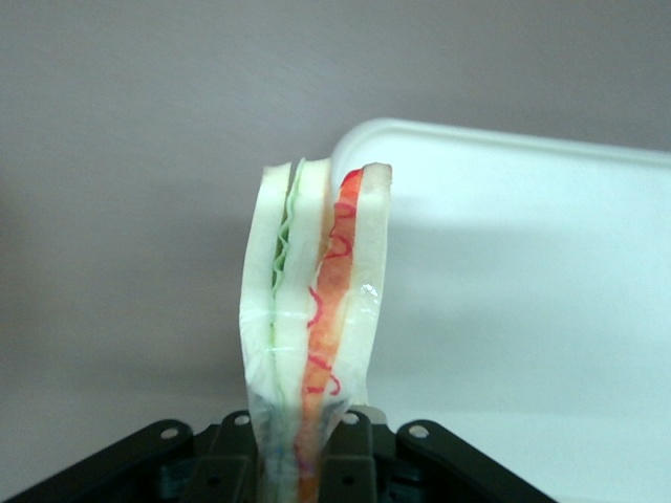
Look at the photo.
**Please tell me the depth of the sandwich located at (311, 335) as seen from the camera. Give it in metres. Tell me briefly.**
Roughly 0.130 meters from the viewpoint.

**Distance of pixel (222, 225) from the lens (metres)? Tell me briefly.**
Approximately 0.257 meters.

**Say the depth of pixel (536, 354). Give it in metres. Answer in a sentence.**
It's 0.274 meters away.

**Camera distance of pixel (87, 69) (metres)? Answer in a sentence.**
That's 0.237 meters.

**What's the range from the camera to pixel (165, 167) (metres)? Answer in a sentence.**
It's 0.249 meters away.

